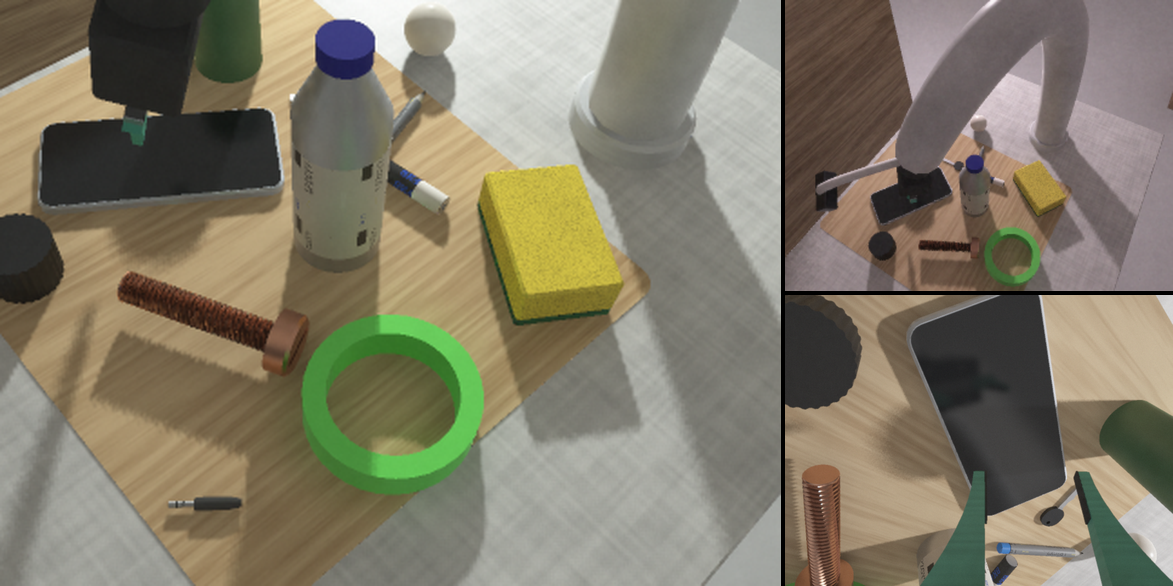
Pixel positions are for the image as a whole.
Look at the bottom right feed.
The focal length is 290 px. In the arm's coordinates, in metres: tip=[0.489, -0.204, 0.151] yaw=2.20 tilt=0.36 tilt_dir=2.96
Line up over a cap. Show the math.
Cap: pixel (818, 352)
Going straight down, the gripper lands at: (999, 426)
Error right in the picture ≈ -0.090 m
Error up in the picture ≈ 0.062 m
Picture right, in the arm's axes = (cos(yaw), sin(yaw)) = (cos(2.20), sin(2.20)) = (-0.589, 0.808)
Picture up, in the arm's axes = (-sin(yaw), cos(yaw)) = (-0.808, -0.589)
Move = error right × picture right + error up × picture up = -0.090 × (-0.589, 0.808) + 0.062 × (-0.808, -0.589) = (0.003, -0.109) m
Target = tip + move = (0.489, -0.204) + (0.003, -0.109) = (0.492, -0.313) m
Distance to move = √(0.003² + (-0.109)²) = 0.109 m
Lined up before the move (within 0.02 m)? 0.109 ≥ 0.02, so no
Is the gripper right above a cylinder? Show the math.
Cylinder: pixel (1142, 446)
Going straight down, the gripper lands at: (999, 426)
Error right in the picture ≈ 0.091 m
Error up in the picture ≈ -0.012 m
Picture right, in the arm's axes = (cos(yaw), sin(yaw)) = (cos(2.20), sin(2.20)) = (-0.589, 0.808)
Picture up, in the arm's axes = (-sin(yaw), cos(yaw)) = (-0.808, -0.589)
Move = error right × picture right + error up × picture up = 0.091 × (-0.589, 0.808) + (-0.012) × (-0.808, -0.589) = (-0.044, 0.081) m
Target = tip + move = (0.489, -0.204) + (-0.044, 0.081) = (0.445, -0.123) m
Distance to move = √((-0.044)² + 0.081²) = 0.092 m
Lined up (within 0.02 m)? 0.092 ≥ 0.02, so no
